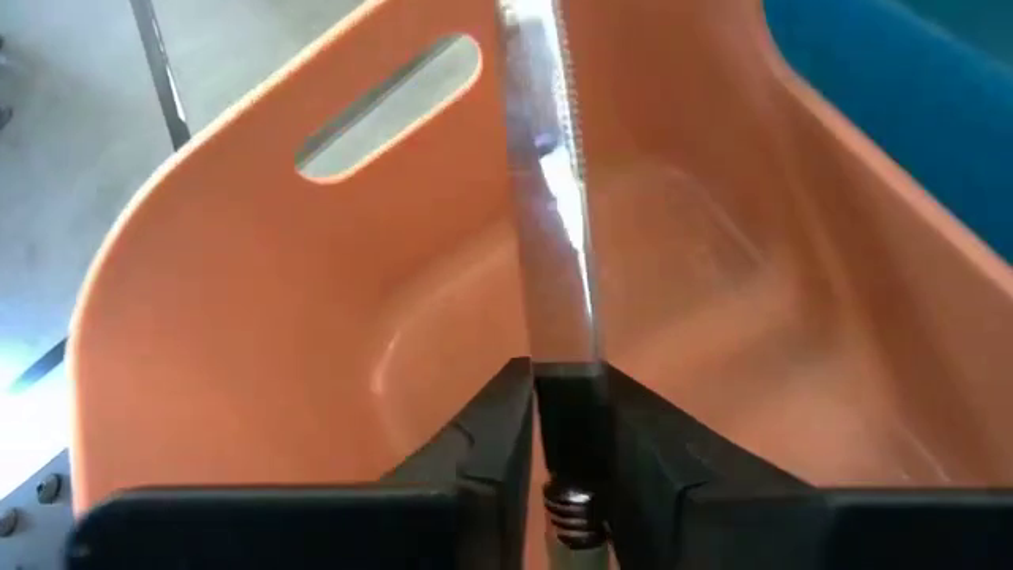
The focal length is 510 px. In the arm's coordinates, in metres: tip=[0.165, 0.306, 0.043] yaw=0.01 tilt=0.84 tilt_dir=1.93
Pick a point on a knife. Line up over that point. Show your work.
Knife: pixel (553, 238)
Where the gripper would land: (558, 379)
Gap right in the picture ≈ 0.009 m
Gap up in the picture ≈ 0.015 m
Picture right, in the arm's axes = (cos(yaw), sin(yaw)) = (cos(0.01), sin(0.01)) = (1.000, 0.010)
Picture up, in the arm's axes = (-sin(yaw), cos(yaw)) = (-0.010, 1.000)
Move = gap right × picture right + gap up × picture up = 0.009 × (1.000, 0.010) + 0.015 × (-0.010, 1.000) = (0.009, 0.015) m
Goal = tip + move = (0.165, 0.306) + (0.009, 0.015) = (0.174, 0.321) m
Length of the move = √(0.009² + 0.015²) = 0.017 m
Lined up to begin with (within 0.02 m)? 0.017 < 0.02, so yes
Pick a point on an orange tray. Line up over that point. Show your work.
Orange tray: pixel (238, 331)
Where the gripper would land: (558, 379)
Gap right in the picture ≈ -0.076 m
Gap up in the picture ≈ 0.015 m
Picture right, in the arm's axes = (cos(yaw), sin(yaw)) = (cos(0.01), sin(0.01)) = (1.000, 0.010)
Picture up, in the arm's axes = (-sin(yaw), cos(yaw)) = (-0.010, 1.000)
Move = gap right × picture right + gap up × picture up = -0.076 × (1.000, 0.010) + 0.015 × (-0.010, 1.000) = (-0.076, 0.014) m
Goal = tip + move = (0.165, 0.306) + (-0.076, 0.014) = (0.089, 0.320) m
Length of the move = √((-0.076)² + 0.014²) = 0.077 m
Lined up to begin with (within 0.02 m)? 0.077 ≥ 0.02, so no
